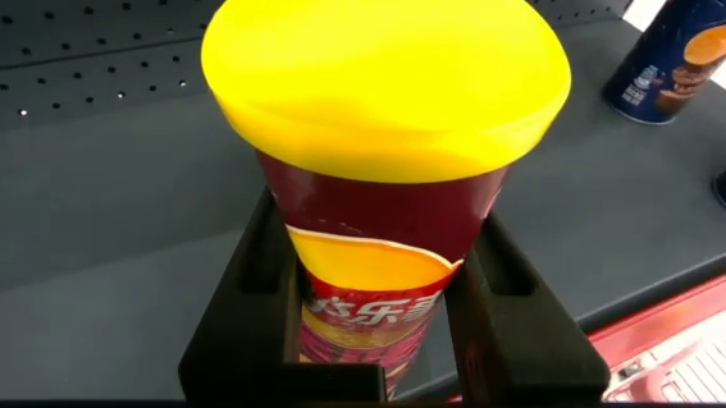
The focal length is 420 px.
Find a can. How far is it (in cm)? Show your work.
Location: (693, 36)
Edges: (658, 12), (724, 59)
Size in the image = sqrt((724 - 658)^2 + (59 - 12)^2) = 81 px
Physical size: about 6.3 cm
Depth = focal length * physical size / size in the image = 420 * 6.3 / 81 = 32.7 cm
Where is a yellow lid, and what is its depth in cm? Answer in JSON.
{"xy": [386, 68], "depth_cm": 6.0}
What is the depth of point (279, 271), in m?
0.081
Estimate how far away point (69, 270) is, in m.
0.246
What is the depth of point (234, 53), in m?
0.061
